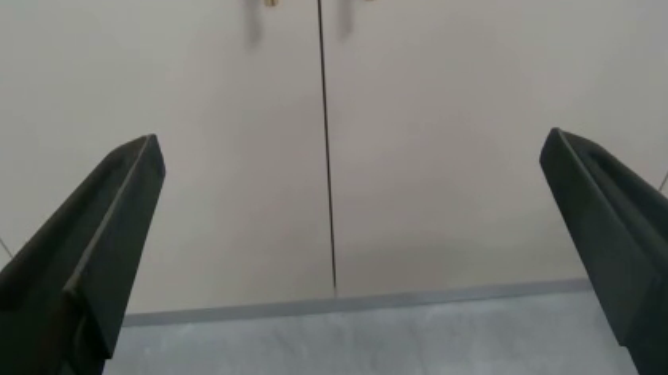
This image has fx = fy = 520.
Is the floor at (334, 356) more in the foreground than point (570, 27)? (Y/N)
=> N
